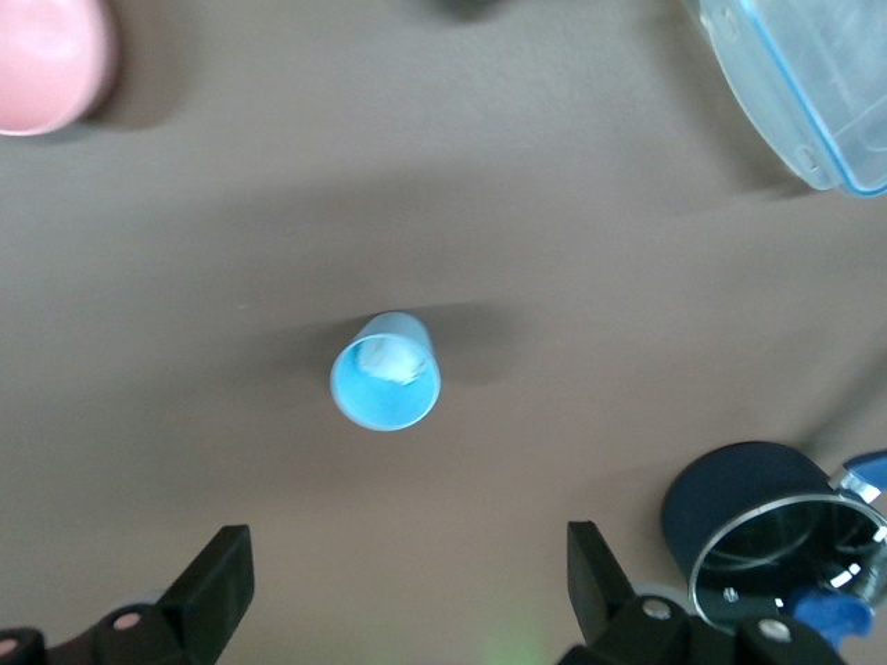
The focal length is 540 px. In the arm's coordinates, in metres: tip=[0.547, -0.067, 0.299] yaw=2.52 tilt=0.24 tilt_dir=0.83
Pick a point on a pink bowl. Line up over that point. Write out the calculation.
Pink bowl: pixel (57, 42)
Going straight down, the gripper lands at: (440, 280)
Error right in the picture ≈ -0.267 m
Error up in the picture ≈ 0.178 m
Picture right, in the arm's axes = (cos(yaw), sin(yaw)) = (cos(2.52), sin(2.52)) = (-0.813, 0.582)
Picture up, in the arm's axes = (-sin(yaw), cos(yaw)) = (-0.582, -0.813)
Move = error right × picture right + error up × picture up = -0.267 × (-0.813, 0.582) + 0.178 × (-0.582, -0.813) = (0.113, -0.300) m
Target = tip + move = (0.547, -0.067) + (0.113, -0.300) = (0.660, -0.367) m
Distance to move = √(0.113² + (-0.300)²) = 0.321 m
Lined up already (within 0.02 m)? 0.321 ≥ 0.02, so no
